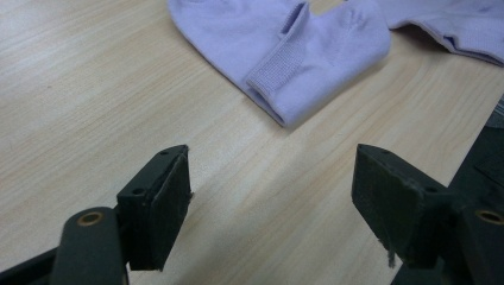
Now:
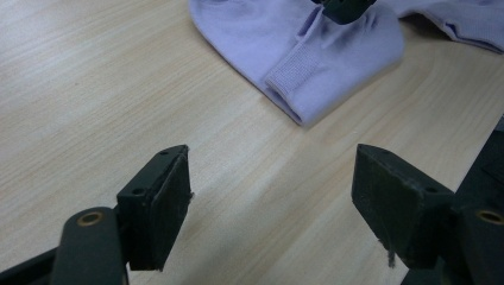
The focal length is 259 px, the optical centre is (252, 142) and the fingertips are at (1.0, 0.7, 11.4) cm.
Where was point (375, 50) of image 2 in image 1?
[360, 47]
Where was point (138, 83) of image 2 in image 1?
[115, 85]
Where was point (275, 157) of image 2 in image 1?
[257, 160]
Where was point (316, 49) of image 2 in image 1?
[300, 47]
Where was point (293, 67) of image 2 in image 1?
[275, 66]
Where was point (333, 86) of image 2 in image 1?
[316, 85]
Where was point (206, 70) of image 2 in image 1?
[186, 71]
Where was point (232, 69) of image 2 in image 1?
[213, 69]
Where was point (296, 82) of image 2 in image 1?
[278, 82]
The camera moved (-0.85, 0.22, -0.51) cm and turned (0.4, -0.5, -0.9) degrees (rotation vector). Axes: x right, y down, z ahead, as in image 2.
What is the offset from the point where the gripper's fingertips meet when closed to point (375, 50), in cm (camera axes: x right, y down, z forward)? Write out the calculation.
Match in image 1: (360, 47)
Lens distortion: small
Without the rotation = (360, 47) rotated by (-0.4, 0.5, 0.9) degrees = (364, 50)
Shift in x = 364 − 375 = -11 px
Pixels from centre = 364 − 252 = 112 px
Depth = (focal length × move right − pixels from centre × move ahead) ÷ shift = (259 × (-0.85) − 112 × (-0.51)) ÷ (-11) = (-220.15 − (-57.12)) ÷ (-11) = -163.03 ÷ (-11) = 14.8 cm
Right of the camera = (x − centre x) × depth ÷ focal length = (375 − 252) × 14.8 ÷ 259 = 7.0 cm
Down from the camera = (y − centre y) × depth ÷ focal length = (50 − 142) × 14.8 ÷ 259 = -5.3 cm
From the fingertips = (right, down, depth) − fingertips = (7.0, -5.3, 14.8) − (1.0, 0.7, 11.4) = (6.0, -6.0, 3.4) cm
Between the fingers? no
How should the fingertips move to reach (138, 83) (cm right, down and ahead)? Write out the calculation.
Match in image 1: (115, 85)
Lens distortion: small
Without the rotation = (115, 85) rotated by (-0.4, 0.5, 0.9) degrees = (119, 85)
Shift in x = 119 − 138 = -19 px
Pixels from centre = 119 − 252 = -133 px
Depth = (focal length × move right − pixels from centre × move ahead) ÷ shift = (259 × (-0.85) − (-133) × (-0.51)) ÷ (-19) = (-220.15 − 67.83) ÷ (-19) = -287.98 ÷ (-19) = 15.2 cm
Right of the camera = (x − centre x) × depth ÷ focal length = (138 − 252) × 15.2 ÷ 259 = -6.7 cm
Down from the camera = (y − centre y) × depth ÷ focal length = (83 − 142) × 15.2 ÷ 259 = -3.5 cm
From the fingertips = (right, down, depth) − fingertips = (-6.7, -3.5, 15.2) − (1.0, 0.7, 11.4) = (-7.7, -4.2, 3.8) cm
Between the fingers? no
